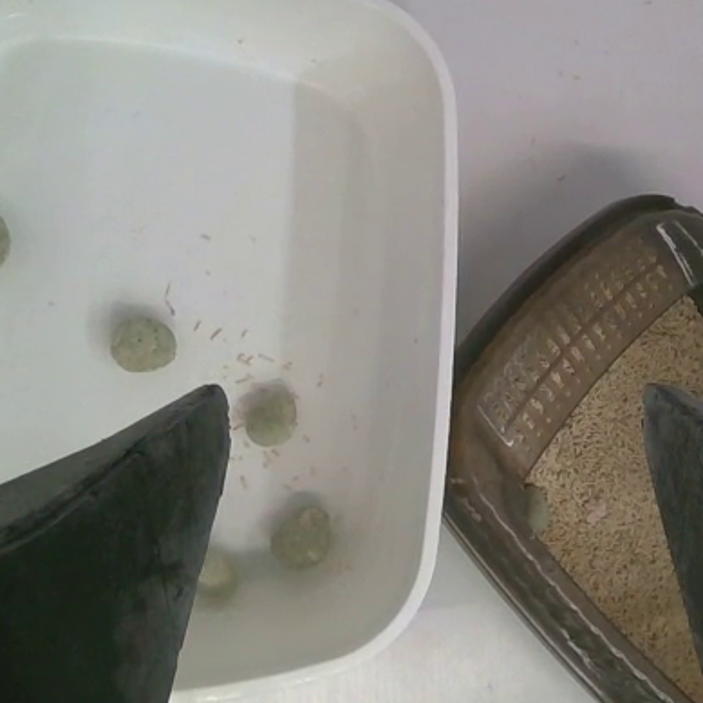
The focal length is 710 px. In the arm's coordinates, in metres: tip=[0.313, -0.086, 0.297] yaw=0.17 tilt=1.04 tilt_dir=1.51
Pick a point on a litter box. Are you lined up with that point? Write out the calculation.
Litter box: at (582, 355)
Spot straight below the gripper: (273, 403)
Offset right in the image ≈ 0.169 m
Offset up in the image ≈ 0.026 m
Image right, in the arm's axes = (cos(yaw), sin(yaw)) = (cos(0.17), sin(0.17)) = (0.986, 0.169)
Image up, in the arm's axes = (-sin(yaw), cos(yaw)) = (-0.169, 0.986)
Move = offset right · image right + offset up · image up = 0.169 · (0.986, 0.169) + 0.026 · (-0.169, 0.986) = (0.162, 0.054) m
Target = tip + move = (0.313, -0.086) + (0.162, 0.054) = (0.475, -0.032) m
Length of the move = √(0.162² + 0.054²) = 0.171 m
Lined up (within 0.02 m)? 0.171 ≥ 0.02, so no
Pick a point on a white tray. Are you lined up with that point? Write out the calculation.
White tray: at (443, 152)
Spot straight below the gripper: (273, 403)
Offset right in the image ≈ 0.079 m
Offset up in the image ≈ 0.133 m
Image right, in the arm's axes = (cos(yaw), sin(yaw)) = (cos(0.17), sin(0.17)) = (0.986, 0.169)
Image up, in the arm's axes = (-sin(yaw), cos(yaw)) = (-0.169, 0.986)
Move = offset right · image right + offset up · image up = 0.079 · (0.986, 0.169) + 0.133 · (-0.169, 0.986) = (0.055, 0.144) m
Target = tip + move = (0.313, -0.086) + (0.055, 0.144) = (0.368, 0.058) m
Length of the move = √(0.055² + 0.144²) = 0.154 m
Lined up (within 0.02 m)? 0.154 ≥ 0.02, so no
